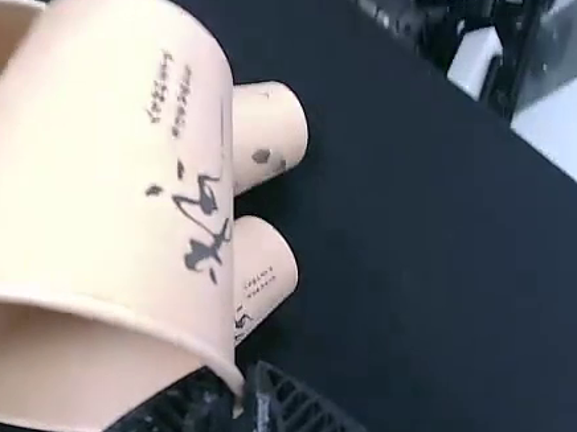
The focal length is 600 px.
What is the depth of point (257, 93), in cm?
34.5
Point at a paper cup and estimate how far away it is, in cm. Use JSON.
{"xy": [270, 120], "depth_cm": 34.3}
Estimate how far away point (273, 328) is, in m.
0.38
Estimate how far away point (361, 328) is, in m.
0.41
